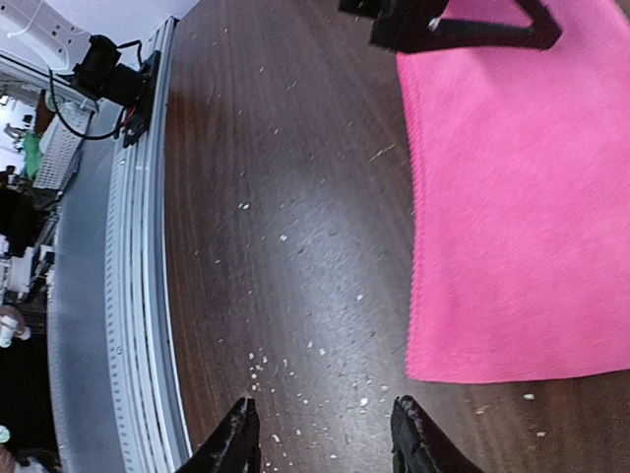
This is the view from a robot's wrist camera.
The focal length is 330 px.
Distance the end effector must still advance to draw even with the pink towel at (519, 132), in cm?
Only counting the approach direction, the pink towel at (519, 132) is forward of the fingertip plane by 9.2 cm.
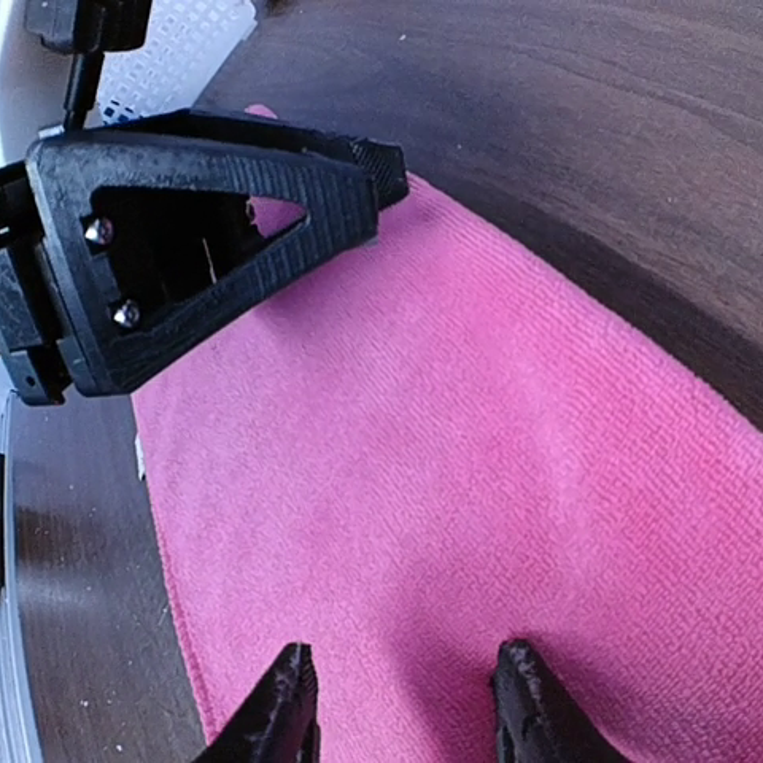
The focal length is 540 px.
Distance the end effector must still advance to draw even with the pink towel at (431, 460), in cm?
Only counting the approach direction, the pink towel at (431, 460) is forward of the fingertip plane by 3.9 cm.
